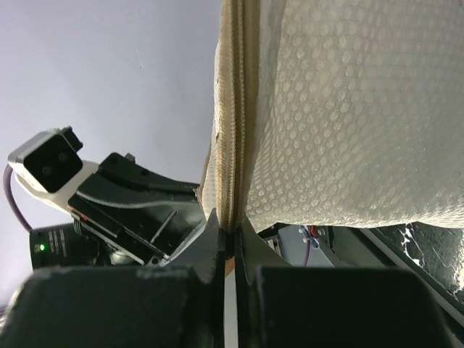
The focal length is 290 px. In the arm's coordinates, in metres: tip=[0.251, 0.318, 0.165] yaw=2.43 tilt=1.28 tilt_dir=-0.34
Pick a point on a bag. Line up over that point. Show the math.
Bag: pixel (348, 109)
Where the gripper would land: (260, 204)
Error right in the image: about -0.024 m (as if seen from straight overhead; perspective puts the point's pixel right of the landing spot)
Error up in the image: about 0.031 m
Image right, in the arm's axes = (cos(yaw), sin(yaw)) = (cos(2.43), sin(2.43)) = (-0.757, 0.653)
Image up, in the arm's axes = (-sin(yaw), cos(yaw)) = (-0.653, -0.757)
Move = error right * image right + error up * image up = -0.024 * (-0.757, 0.653) + 0.031 * (-0.653, -0.757) = (-0.002, -0.039) m
Target = tip + move = (0.251, 0.318) + (-0.002, -0.039) = (0.249, 0.279) m
Length of the move = sqrt((-0.002)^2 + (-0.039)^2) = 0.039 m
Lined up to begin with (within 0.02 m)? 0.039 >= 0.02, so no
